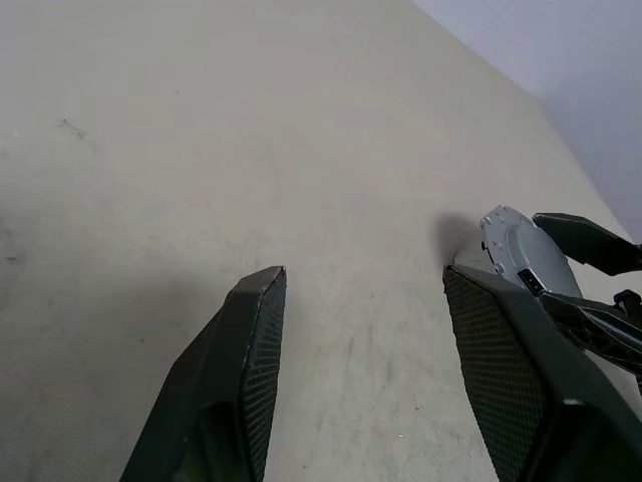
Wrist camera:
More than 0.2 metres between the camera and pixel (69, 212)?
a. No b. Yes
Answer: a. No
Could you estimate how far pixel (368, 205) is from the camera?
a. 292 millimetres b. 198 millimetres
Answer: b. 198 millimetres
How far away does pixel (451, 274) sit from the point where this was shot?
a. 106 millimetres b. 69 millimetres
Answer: a. 106 millimetres
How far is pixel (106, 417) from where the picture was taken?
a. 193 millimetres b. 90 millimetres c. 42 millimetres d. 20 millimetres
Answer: b. 90 millimetres
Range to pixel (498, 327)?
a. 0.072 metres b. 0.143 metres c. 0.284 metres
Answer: a. 0.072 metres
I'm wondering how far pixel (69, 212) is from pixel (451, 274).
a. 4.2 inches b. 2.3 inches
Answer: a. 4.2 inches
